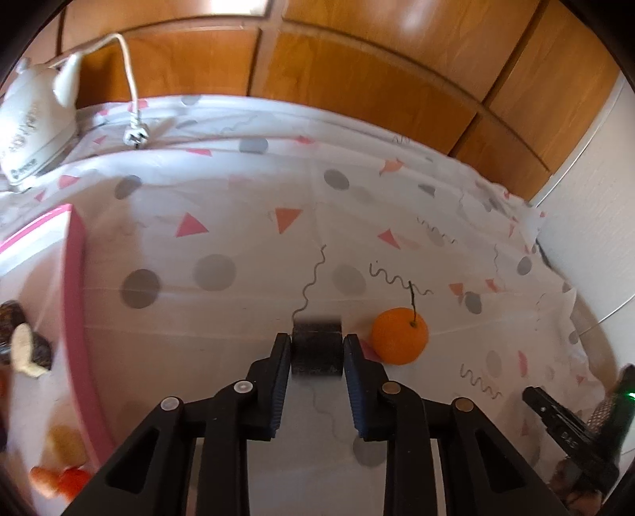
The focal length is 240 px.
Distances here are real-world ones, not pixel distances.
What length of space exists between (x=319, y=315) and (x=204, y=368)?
0.084 metres

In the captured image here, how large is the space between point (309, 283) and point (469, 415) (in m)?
0.140

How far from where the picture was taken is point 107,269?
13.0 centimetres

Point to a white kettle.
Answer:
(36, 123)

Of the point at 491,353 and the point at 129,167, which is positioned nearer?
the point at 129,167

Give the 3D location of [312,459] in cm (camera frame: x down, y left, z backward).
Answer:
(10.7, 0.1, -11.3)

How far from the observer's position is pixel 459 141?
0.358 m

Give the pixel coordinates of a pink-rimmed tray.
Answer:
(76,302)

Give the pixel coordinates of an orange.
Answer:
(400, 336)

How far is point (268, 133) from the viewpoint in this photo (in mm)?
260

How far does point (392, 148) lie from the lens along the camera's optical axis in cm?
32.5

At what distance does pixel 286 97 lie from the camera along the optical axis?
28.9 cm

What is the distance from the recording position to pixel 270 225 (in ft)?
0.648

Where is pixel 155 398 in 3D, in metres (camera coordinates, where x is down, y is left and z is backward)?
(0.069, 0.091, -0.104)

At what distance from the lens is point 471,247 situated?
28.1 cm

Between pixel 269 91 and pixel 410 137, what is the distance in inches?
9.89

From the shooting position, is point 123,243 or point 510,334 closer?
point 123,243

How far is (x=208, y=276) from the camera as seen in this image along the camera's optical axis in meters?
0.156

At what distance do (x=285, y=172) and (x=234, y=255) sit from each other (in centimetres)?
11.3

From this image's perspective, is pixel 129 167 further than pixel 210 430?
Yes
